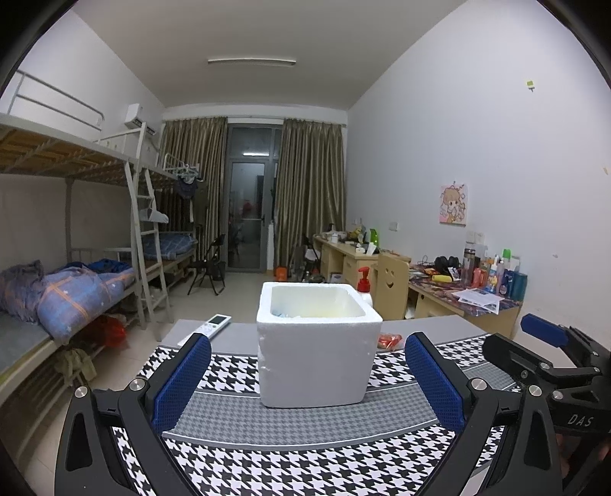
more distant of the point at (x=383, y=82) / the point at (x=118, y=290)	the point at (x=383, y=82)
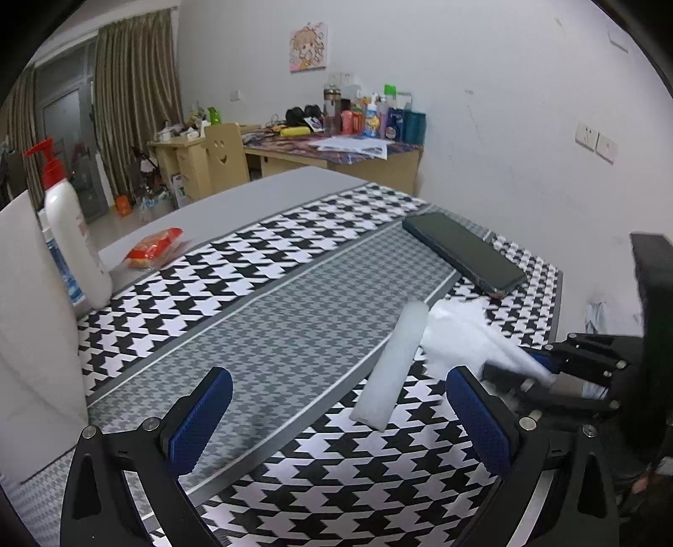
more distant of the point at (x=412, y=341) / the point at (x=174, y=105)	the point at (x=174, y=105)
